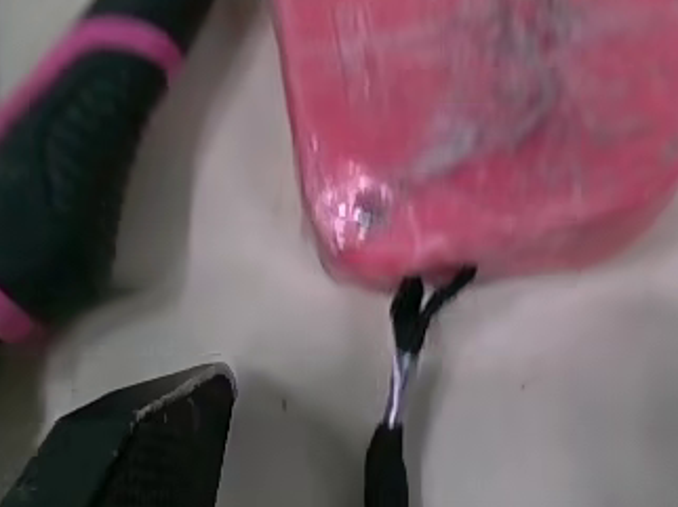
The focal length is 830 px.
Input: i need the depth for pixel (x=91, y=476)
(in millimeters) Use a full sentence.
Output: From the lens, pixel (x=91, y=476) is about 67 millimeters away.
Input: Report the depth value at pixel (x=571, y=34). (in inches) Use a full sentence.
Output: Looking through the camera, pixel (x=571, y=34) is about 4.2 inches away.
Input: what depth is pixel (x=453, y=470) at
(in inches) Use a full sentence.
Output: In camera coordinates, pixel (x=453, y=470) has a depth of 4.3 inches.
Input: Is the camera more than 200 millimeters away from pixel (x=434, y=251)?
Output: No
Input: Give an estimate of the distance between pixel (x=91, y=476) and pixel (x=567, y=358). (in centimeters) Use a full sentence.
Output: A string stretched from pixel (x=91, y=476) to pixel (x=567, y=358) would measure 7.2 centimeters.
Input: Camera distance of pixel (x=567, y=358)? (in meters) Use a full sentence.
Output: The camera is separated from pixel (x=567, y=358) by 0.116 meters.
